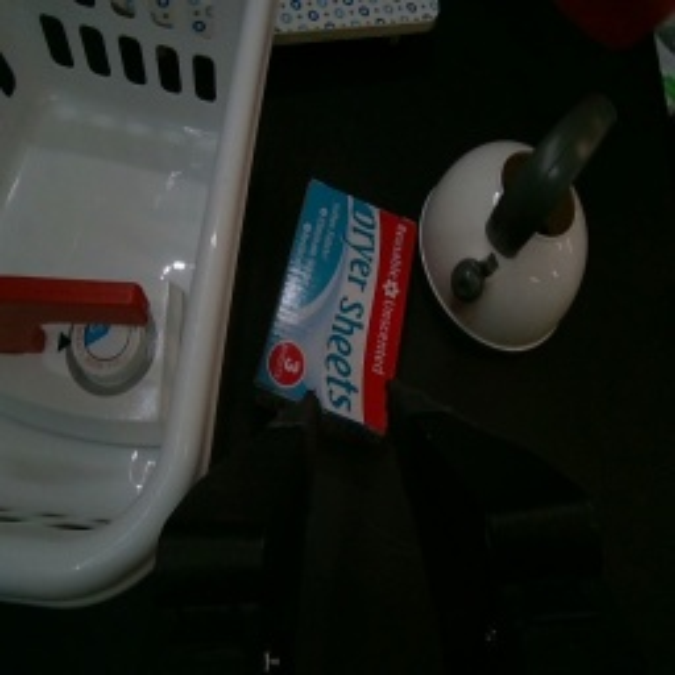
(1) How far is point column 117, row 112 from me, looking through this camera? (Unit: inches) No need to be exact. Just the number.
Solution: 12
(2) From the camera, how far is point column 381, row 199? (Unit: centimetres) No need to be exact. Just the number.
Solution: 33
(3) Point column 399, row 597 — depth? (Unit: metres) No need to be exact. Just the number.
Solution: 0.25
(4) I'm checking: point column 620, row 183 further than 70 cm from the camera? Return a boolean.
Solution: False
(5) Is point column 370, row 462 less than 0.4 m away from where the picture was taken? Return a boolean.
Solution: True
